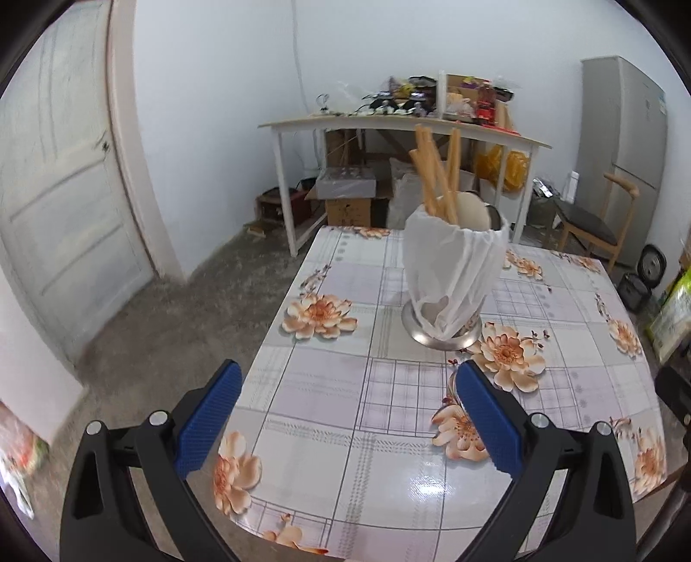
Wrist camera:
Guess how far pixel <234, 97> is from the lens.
50.2 in

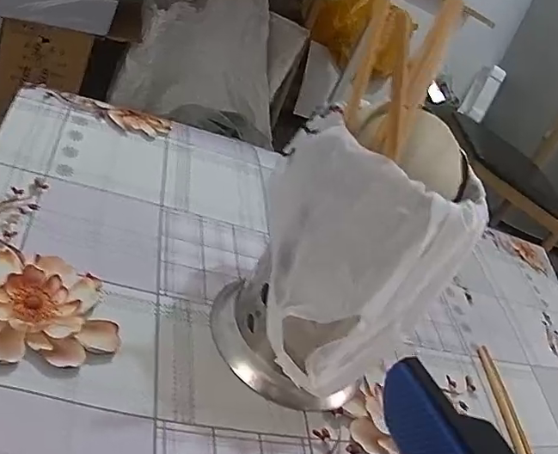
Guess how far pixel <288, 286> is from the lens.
11.0 in

